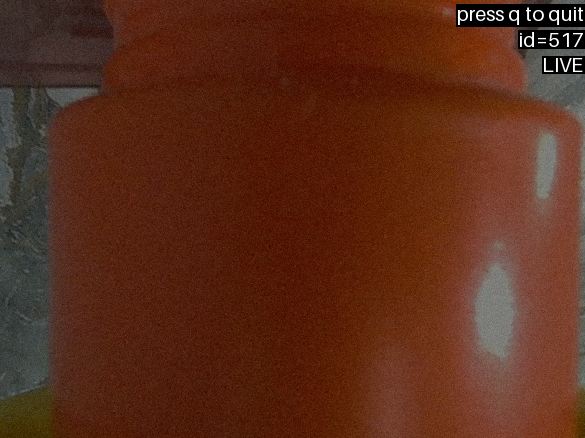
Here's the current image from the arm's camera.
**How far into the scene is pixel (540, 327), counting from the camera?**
5.2 cm

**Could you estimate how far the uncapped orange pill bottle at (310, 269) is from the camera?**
4.7 cm

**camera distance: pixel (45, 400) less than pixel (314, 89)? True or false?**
false

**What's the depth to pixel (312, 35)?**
5.0 cm

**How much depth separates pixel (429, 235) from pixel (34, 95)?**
6.7 cm

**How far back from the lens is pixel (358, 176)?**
4.6 cm

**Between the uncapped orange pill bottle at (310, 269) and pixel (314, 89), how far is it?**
1.6 cm

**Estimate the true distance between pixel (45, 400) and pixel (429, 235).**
6.0 cm

